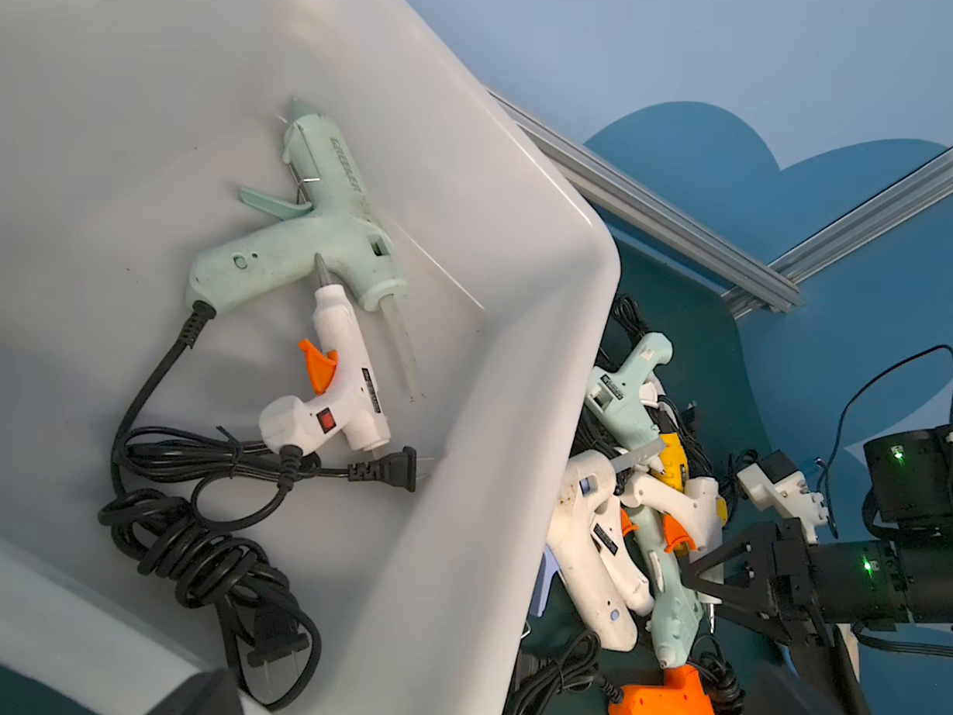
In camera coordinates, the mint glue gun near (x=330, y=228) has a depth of 34.0 centimetres.
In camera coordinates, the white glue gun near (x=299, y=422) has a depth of 25.3 centimetres.
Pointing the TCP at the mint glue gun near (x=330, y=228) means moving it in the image up.
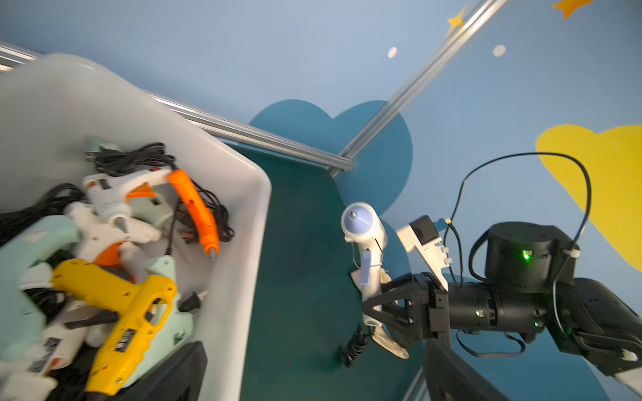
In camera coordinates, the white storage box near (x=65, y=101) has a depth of 29.1 centimetres.
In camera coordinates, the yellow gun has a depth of 22.7 centimetres.
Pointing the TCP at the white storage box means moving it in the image up.
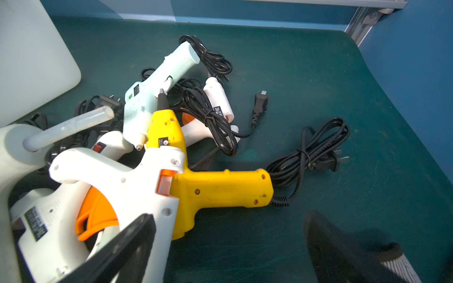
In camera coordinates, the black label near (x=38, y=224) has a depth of 11.9 centimetres.
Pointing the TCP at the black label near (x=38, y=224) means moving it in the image down.
